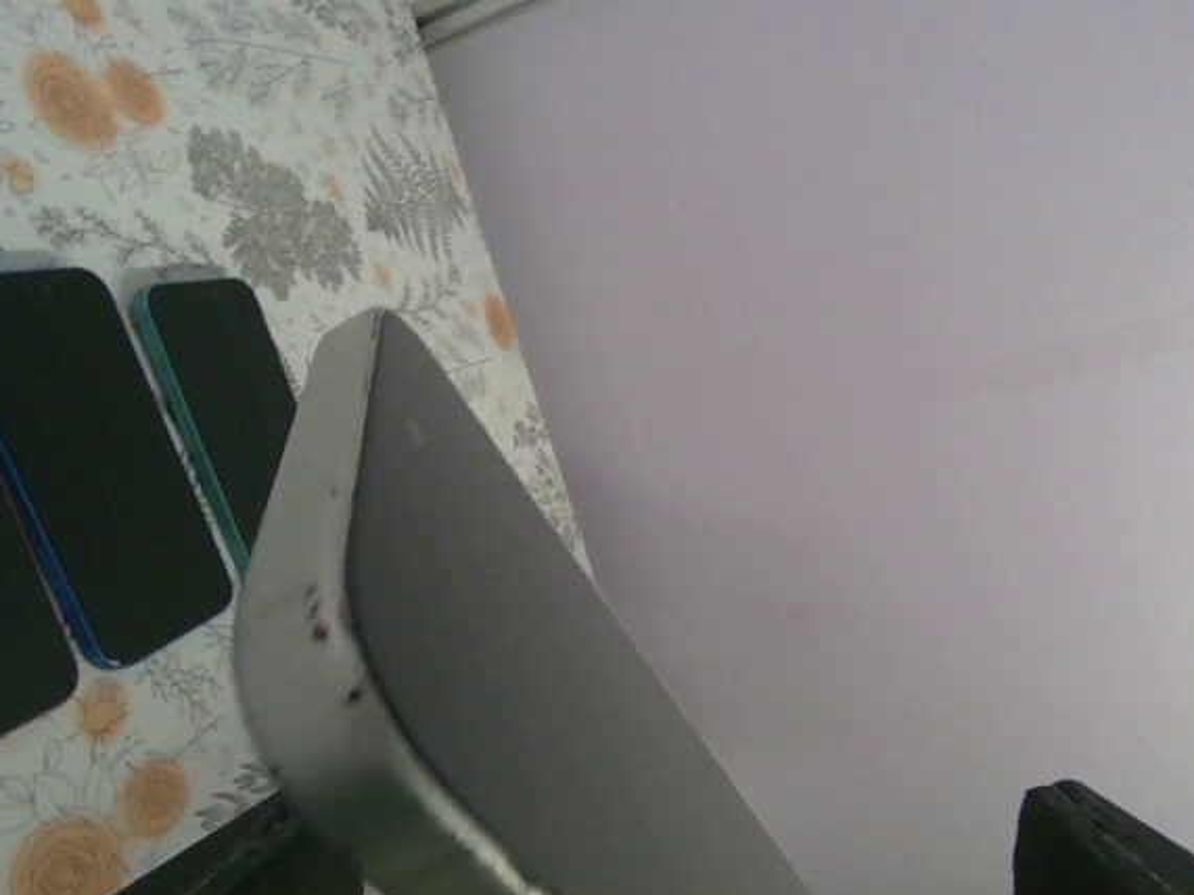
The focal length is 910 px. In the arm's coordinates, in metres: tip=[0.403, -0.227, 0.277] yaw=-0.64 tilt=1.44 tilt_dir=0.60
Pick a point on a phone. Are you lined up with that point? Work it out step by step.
Phone: at (32, 323)
Where the gripper would land if it went straight down: left of the picture
Gap right in the picture ≈ -0.005 m, after correcting for the viewing angle (in raw pixels, the point is right of the landing spot)
Gap up in the picture ≈ 0.228 m
Picture right, in the arm's axes = (cos(yaw), sin(yaw)) = (cos(-0.64), sin(-0.64)) = (0.802, -0.597)
Picture up, in the arm's axes = (-sin(yaw), cos(yaw)) = (0.597, 0.802)
Move = gap right × picture right + gap up × picture up = -0.005 × (0.802, -0.597) + 0.228 × (0.597, 0.802) = (0.132, 0.186) m
Target = tip + move = (0.403, -0.227) + (0.132, 0.186) = (0.535, -0.041) m
Distance to move = √(0.132² + 0.186²) = 0.228 m
Lined up (within 0.02 m)? 0.228 ≥ 0.02, so no
